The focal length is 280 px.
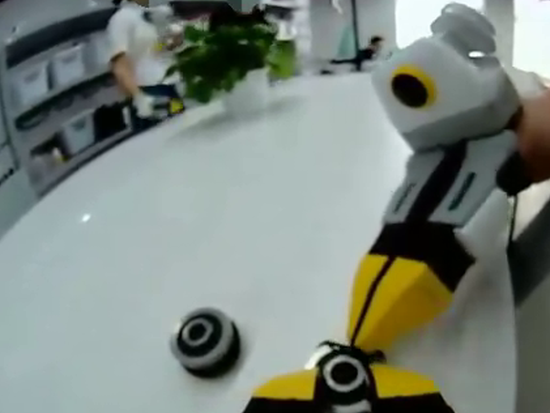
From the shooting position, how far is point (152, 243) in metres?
0.286

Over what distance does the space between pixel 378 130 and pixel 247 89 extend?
40.8 centimetres

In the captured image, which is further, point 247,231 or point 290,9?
point 290,9

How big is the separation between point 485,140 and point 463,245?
0.208ft

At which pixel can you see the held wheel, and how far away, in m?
[345, 378], 0.110 m

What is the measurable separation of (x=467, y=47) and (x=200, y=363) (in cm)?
22.4

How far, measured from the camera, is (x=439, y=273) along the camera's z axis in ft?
0.322

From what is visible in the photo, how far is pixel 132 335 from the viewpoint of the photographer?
18.2 centimetres

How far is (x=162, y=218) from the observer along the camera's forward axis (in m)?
0.330

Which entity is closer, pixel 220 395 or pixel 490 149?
pixel 490 149

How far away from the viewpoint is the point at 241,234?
262 mm

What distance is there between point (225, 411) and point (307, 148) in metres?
0.377

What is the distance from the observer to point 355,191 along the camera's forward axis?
11.25 inches

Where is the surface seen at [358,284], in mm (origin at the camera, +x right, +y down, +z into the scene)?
(41, 39, 131)

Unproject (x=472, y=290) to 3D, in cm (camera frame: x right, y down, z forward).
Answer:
(13.2, 5.5, 14.7)

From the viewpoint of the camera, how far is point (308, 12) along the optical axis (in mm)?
3777

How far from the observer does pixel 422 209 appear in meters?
0.139

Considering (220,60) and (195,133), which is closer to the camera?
(220,60)
